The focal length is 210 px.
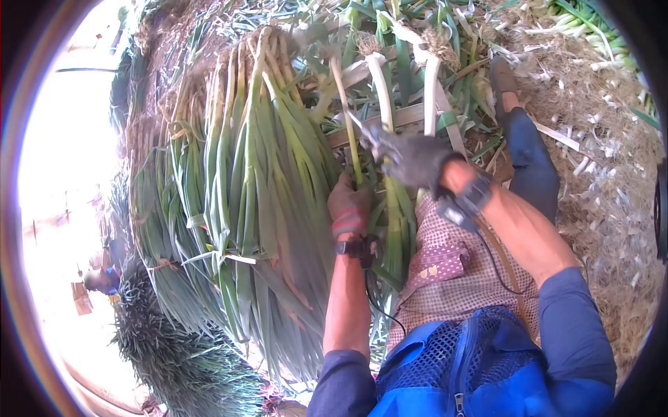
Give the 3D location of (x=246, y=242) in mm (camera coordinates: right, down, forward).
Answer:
(-179, 56, 343)

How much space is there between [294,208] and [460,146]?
384 mm

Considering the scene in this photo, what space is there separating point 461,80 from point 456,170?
566 mm

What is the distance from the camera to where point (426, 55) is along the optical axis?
265mm

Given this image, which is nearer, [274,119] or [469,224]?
[469,224]

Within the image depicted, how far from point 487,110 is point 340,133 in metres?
0.518

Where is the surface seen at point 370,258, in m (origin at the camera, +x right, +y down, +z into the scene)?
(0.043, 0.092, 0.414)

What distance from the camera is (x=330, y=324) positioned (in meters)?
0.314

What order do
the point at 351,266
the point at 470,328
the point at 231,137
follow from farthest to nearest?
the point at 231,137, the point at 351,266, the point at 470,328

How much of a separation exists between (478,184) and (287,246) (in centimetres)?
36.3

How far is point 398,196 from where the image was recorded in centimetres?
43.8

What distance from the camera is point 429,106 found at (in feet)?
1.060

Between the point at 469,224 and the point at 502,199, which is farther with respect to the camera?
the point at 469,224

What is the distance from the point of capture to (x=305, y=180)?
41.5cm

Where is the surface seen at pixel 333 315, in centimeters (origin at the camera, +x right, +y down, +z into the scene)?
(-2.5, 17.1, 31.9)

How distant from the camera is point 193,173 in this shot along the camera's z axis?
44.4cm

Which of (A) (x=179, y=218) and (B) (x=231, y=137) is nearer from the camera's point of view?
(B) (x=231, y=137)

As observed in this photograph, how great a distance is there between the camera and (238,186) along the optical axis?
0.359m

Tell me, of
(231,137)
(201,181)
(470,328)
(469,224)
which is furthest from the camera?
(201,181)

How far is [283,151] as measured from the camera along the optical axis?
0.416 meters

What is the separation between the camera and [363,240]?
39.7 centimetres

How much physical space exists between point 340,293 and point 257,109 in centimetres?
38.6

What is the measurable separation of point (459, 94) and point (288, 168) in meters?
0.611
